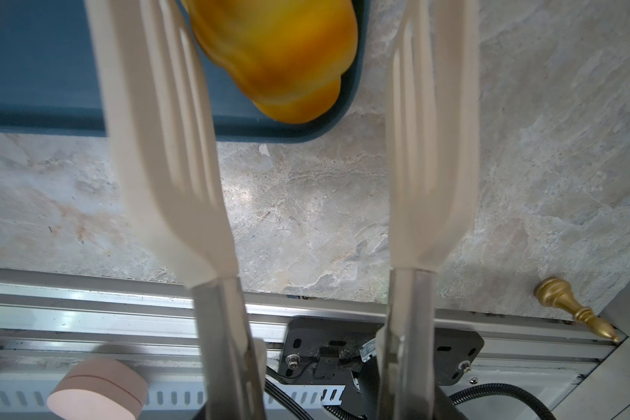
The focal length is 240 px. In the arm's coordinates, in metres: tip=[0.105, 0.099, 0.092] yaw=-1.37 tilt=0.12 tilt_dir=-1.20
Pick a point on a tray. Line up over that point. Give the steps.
Tray: pixel (49, 92)
Where the gripper would land: (306, 244)
Error right in the image ~ -0.118 m
Error up in the image ~ 0.092 m
Image right, in the arm's axes = (cos(yaw), sin(yaw)) = (cos(-1.37), sin(-1.37)) = (0.199, -0.980)
Image up, in the arm's axes = (-sin(yaw), cos(yaw)) = (0.980, 0.199)
Move = error right * image right + error up * image up = -0.118 * (0.199, -0.980) + 0.092 * (0.980, 0.199) = (0.067, 0.134) m
Target = tip + move = (0.105, 0.099) + (0.067, 0.134) = (0.172, 0.233) m
Distance to move = sqrt(0.067**2 + 0.134**2) = 0.150 m
Already lined up (within 0.02 m)? 0.150 >= 0.02, so no
